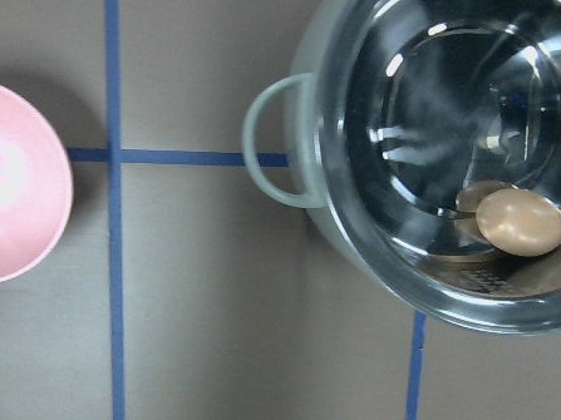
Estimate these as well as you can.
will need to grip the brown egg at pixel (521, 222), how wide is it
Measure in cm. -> It measures about 5.6 cm.
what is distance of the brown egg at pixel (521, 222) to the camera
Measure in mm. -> Close to 374 mm.
